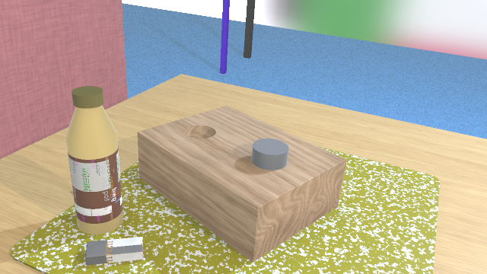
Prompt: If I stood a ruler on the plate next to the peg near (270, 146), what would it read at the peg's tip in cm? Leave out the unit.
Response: 2

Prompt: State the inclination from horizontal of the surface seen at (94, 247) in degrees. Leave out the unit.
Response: 0

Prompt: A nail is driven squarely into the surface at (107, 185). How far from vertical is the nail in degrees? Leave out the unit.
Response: 90

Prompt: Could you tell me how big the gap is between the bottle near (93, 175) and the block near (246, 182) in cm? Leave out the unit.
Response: 6

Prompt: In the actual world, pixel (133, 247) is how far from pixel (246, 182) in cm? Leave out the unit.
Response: 14

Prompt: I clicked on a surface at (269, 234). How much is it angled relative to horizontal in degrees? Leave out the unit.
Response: 90

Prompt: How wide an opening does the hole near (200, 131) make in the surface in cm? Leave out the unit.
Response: 4

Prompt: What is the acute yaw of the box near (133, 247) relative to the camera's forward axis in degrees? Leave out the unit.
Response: 75

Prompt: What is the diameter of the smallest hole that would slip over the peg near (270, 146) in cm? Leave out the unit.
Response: 4

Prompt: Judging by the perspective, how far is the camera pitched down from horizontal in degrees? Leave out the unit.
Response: 26

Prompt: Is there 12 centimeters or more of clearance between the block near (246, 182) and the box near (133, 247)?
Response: no

